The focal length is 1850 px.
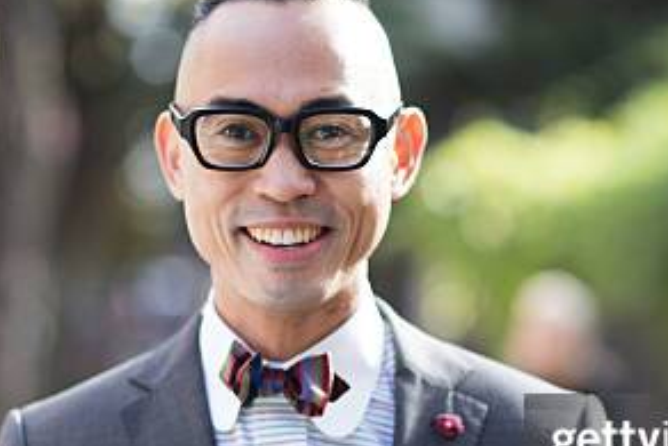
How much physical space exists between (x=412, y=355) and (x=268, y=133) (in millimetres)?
402

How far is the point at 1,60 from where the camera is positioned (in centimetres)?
1137

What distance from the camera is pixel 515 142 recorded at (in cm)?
1285

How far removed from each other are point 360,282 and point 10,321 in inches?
364

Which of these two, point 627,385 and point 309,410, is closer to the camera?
point 309,410

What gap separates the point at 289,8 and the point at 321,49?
0.07 metres

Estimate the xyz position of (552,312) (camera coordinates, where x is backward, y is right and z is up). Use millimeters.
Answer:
(-7193, 851, -347)

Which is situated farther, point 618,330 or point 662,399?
point 618,330

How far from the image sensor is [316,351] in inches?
97.5

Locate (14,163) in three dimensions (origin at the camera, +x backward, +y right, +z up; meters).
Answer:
(-11.30, -1.92, 0.36)

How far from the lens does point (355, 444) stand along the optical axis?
8.14 feet

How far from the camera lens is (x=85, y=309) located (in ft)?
85.3

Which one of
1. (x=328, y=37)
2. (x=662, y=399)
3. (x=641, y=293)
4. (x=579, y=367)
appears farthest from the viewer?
(x=641, y=293)

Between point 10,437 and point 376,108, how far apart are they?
0.68 m

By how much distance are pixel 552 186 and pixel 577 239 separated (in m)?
0.78

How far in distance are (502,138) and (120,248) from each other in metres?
15.8

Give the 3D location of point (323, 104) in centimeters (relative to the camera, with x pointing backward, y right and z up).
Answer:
(-237, -1, 15)

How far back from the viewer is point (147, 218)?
2723cm

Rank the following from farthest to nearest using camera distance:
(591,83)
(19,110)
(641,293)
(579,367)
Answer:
(591,83), (19,110), (641,293), (579,367)

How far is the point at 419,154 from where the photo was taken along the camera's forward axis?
2547mm

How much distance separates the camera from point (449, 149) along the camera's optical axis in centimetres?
1286

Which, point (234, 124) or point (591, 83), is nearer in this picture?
point (234, 124)

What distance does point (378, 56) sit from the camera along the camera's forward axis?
2455 millimetres
